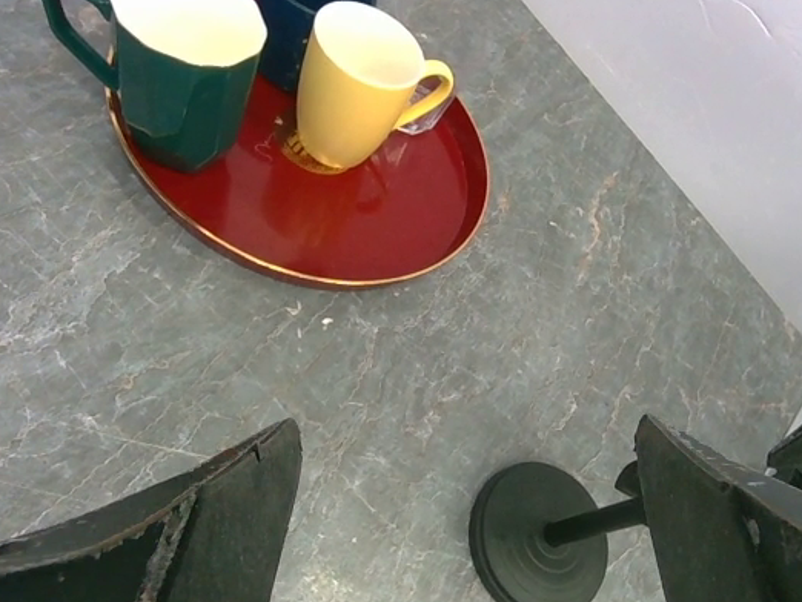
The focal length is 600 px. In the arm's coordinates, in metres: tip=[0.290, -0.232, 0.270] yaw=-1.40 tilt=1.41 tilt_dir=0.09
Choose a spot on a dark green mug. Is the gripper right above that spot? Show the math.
Dark green mug: at (180, 71)
Where the gripper would land: (283, 579)
Error right in the image ≈ -0.115 m
Error up in the image ≈ 0.248 m
Image right, in the arm's axes = (cos(yaw), sin(yaw)) = (cos(-1.40), sin(-1.40)) = (0.170, -0.985)
Image up, in the arm's axes = (-sin(yaw), cos(yaw)) = (0.985, 0.170)
Move = error right × image right + error up × image up = -0.115 × (0.170, -0.985) + 0.248 × (0.985, 0.170) = (0.225, 0.155) m
Target = tip + move = (0.290, -0.232) + (0.225, 0.155) = (0.515, -0.077) m
Length of the move = √(0.225² + 0.155²) = 0.273 m
Lined up (within 0.02 m)? 0.273 ≥ 0.02, so no
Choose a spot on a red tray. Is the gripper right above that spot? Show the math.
Red tray: at (384, 221)
Where the gripper would land: (283, 579)
Error right in the image ≈ 0.038 m
Error up in the image ≈ 0.282 m
Image right, in the arm's axes = (cos(yaw), sin(yaw)) = (cos(-1.40), sin(-1.40)) = (0.170, -0.985)
Image up, in the arm's axes = (-sin(yaw), cos(yaw)) = (0.985, 0.170)
Move = error right × image right + error up × image up = 0.038 × (0.170, -0.985) + 0.282 × (0.985, 0.170) = (0.284, 0.011) m
Target = tip + move = (0.290, -0.232) + (0.284, 0.011) = (0.574, -0.221) m
Length of the move = √(0.284² + 0.011²) = 0.284 m
Lined up (within 0.02 m)? 0.284 ≥ 0.02, so no
